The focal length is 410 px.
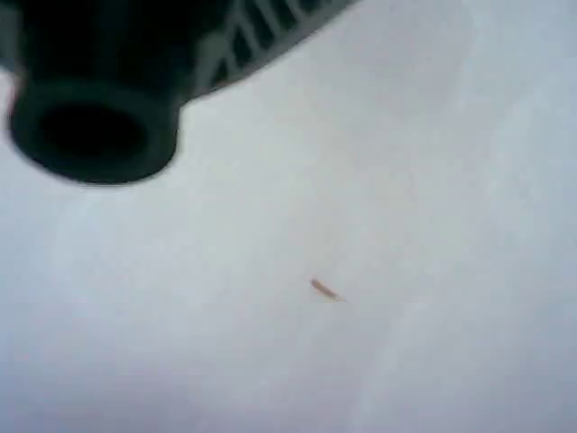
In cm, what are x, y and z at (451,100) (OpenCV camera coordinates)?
(7.6, -5.0, 18.7)

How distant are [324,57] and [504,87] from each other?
0.269 ft

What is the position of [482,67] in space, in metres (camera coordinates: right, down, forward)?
(0.088, -0.063, 0.182)

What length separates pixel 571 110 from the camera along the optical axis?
0.187 m

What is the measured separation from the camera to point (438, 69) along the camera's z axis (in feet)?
0.600

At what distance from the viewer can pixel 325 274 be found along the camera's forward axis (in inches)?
8.60

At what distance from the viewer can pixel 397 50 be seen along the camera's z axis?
0.181 m

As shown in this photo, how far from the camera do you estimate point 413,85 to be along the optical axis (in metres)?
0.186

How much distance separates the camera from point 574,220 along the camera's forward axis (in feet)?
0.668

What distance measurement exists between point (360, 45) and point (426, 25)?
29mm

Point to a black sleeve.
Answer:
(90, 126)

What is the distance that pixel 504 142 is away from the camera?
0.193m

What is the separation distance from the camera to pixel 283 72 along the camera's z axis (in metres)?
0.185
